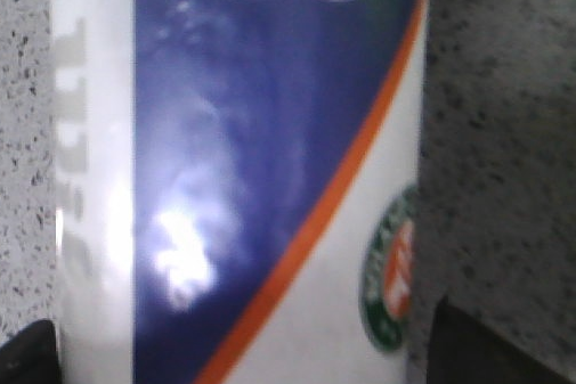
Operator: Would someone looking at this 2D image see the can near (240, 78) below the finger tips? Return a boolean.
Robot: false
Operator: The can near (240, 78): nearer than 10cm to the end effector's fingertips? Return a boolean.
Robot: true
